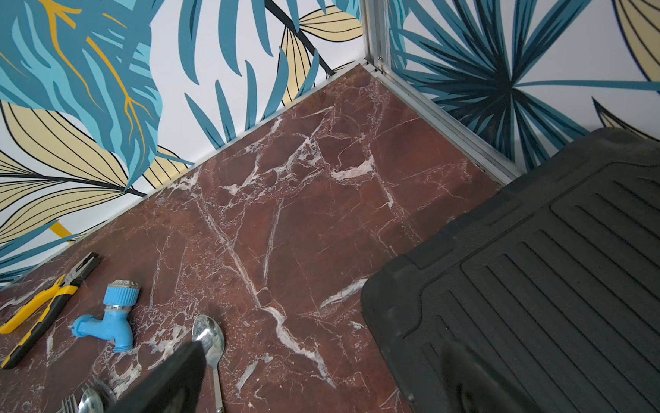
Q: Find the depth of the spot at pixel 203,160. Answer in centimeters.
A: 46.9
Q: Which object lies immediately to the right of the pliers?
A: A blue tap-like fitting
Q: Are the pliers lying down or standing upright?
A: Lying down
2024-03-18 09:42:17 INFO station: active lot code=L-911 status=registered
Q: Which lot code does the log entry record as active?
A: L-911
Q: Depth estimate for the black ribbed plastic case at 549,278, please. Answer in centimeters.
A: 18.7
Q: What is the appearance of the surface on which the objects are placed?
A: It is a reddish-brown, marble-patterned surface with white veins.
